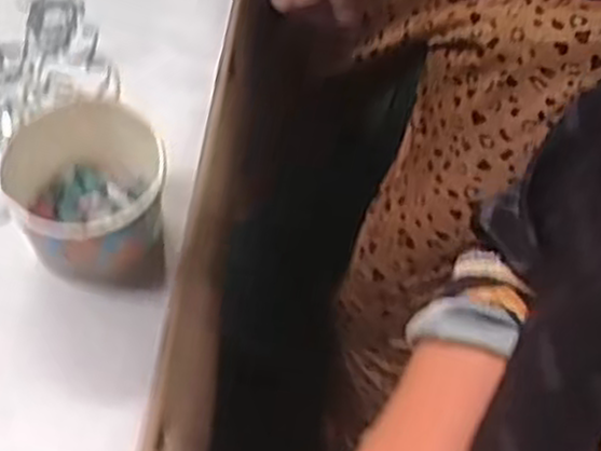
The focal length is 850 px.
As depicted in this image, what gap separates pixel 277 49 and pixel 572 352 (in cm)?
56.3

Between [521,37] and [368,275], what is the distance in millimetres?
261

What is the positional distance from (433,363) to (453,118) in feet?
1.465

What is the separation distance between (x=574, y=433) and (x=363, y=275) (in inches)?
22.37

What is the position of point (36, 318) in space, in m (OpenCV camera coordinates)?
(-0.153, 0.054, 0.483)

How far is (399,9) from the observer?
868 millimetres

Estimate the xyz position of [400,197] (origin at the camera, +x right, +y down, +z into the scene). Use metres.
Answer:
(0.095, -0.027, 0.824)

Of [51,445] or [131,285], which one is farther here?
[131,285]

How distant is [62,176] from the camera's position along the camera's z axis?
1.694ft

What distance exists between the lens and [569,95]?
75.2 cm

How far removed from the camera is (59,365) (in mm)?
470

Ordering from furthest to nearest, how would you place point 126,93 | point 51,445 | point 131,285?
1. point 126,93
2. point 131,285
3. point 51,445

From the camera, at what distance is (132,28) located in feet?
2.040

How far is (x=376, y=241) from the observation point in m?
0.843

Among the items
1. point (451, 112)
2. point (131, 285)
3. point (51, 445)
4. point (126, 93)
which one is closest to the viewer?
point (51, 445)

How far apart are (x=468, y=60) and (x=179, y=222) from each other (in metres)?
0.360

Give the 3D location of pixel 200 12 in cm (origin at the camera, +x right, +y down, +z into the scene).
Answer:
(-7.7, -16.3, 63.8)

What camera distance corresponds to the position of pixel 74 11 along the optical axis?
0.616m

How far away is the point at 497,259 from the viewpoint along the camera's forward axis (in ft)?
1.302

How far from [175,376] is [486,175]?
0.403 meters

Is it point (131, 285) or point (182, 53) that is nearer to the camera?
point (131, 285)

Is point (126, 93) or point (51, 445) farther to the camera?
point (126, 93)

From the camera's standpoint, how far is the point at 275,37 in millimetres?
754
